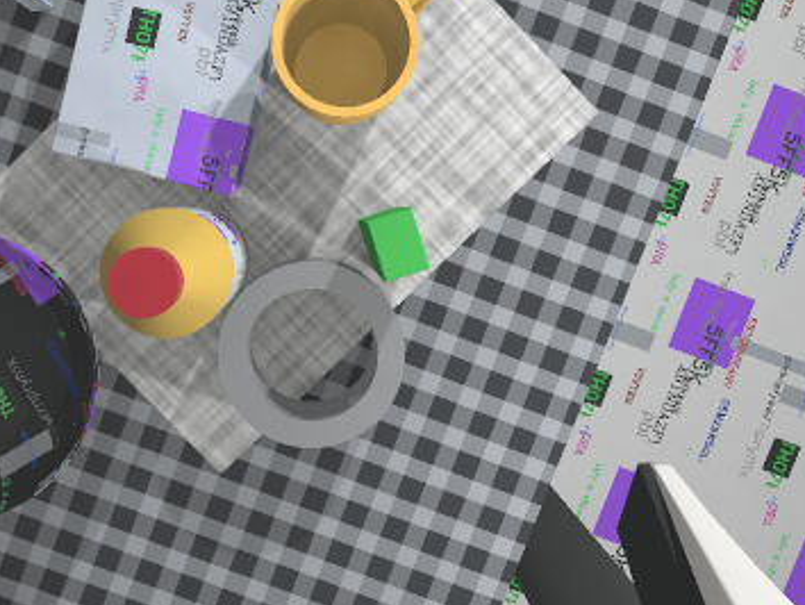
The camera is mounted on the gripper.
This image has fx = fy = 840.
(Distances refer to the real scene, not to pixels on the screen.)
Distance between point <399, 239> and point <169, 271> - 12.9 cm
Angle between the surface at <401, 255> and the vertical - 90°
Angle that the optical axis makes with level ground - 81°
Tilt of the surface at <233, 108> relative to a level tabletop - 0°
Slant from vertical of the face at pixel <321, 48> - 90°
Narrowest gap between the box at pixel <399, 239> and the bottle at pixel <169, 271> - 7.0 cm
